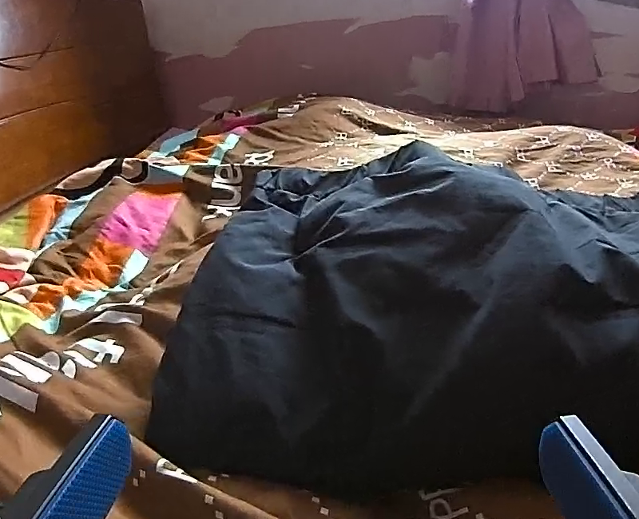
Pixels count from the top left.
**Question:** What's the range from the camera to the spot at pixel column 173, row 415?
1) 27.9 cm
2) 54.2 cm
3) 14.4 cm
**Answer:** 1)

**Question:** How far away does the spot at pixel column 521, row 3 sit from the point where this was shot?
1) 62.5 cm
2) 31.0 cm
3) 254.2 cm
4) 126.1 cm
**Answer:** 4)

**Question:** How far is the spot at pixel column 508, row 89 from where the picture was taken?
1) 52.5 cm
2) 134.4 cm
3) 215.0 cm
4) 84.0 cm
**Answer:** 2)

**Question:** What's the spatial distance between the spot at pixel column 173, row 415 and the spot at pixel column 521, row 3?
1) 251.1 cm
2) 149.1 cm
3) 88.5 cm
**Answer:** 2)

